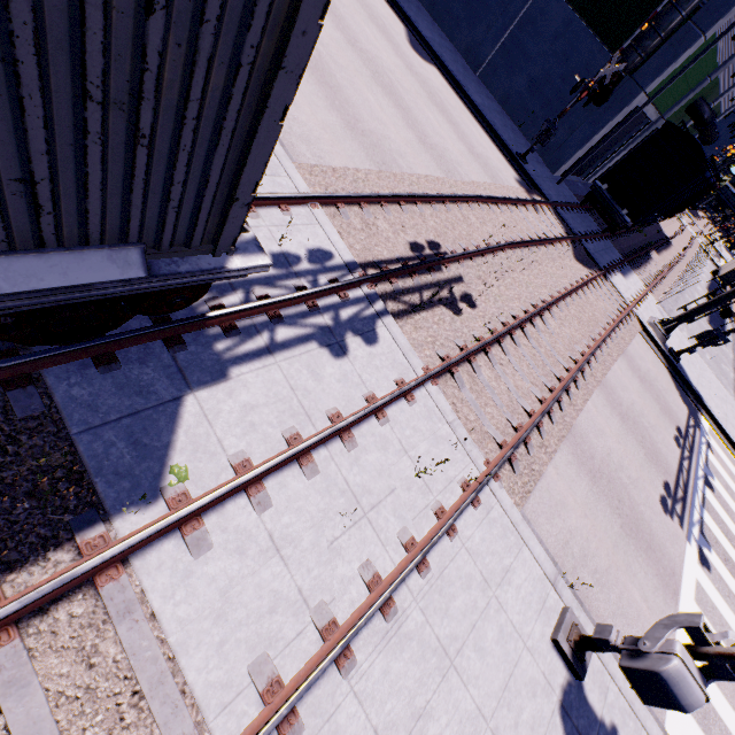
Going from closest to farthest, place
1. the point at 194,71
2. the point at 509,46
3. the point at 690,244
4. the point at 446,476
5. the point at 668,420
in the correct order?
the point at 194,71
the point at 446,476
the point at 668,420
the point at 509,46
the point at 690,244

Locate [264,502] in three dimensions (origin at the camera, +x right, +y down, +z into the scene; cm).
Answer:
(-124, 162, 442)

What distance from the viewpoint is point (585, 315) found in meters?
13.8

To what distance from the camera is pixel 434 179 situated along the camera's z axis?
12320 mm

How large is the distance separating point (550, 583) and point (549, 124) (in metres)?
19.9

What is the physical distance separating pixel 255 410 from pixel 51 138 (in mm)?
3371

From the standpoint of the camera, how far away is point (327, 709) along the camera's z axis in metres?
3.83

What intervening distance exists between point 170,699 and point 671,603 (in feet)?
34.5

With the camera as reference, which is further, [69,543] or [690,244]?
[690,244]

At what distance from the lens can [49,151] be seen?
2.22 meters

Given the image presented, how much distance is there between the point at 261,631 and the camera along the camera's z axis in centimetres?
383

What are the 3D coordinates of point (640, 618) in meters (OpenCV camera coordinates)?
(5.68, 5.23, 7.65)

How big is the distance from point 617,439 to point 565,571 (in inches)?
216

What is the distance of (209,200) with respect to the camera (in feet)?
10.5

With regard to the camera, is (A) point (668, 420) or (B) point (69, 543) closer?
(B) point (69, 543)

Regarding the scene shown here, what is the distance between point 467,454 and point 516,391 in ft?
9.27

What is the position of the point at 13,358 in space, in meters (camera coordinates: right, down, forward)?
(-3.46, -0.08, 3.59)

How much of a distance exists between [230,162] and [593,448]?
1063 centimetres

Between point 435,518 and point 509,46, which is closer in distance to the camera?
point 435,518

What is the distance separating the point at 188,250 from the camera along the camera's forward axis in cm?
361

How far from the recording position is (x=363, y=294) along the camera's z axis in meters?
7.22

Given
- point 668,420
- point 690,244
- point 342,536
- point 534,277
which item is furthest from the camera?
point 690,244

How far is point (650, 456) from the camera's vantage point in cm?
1156
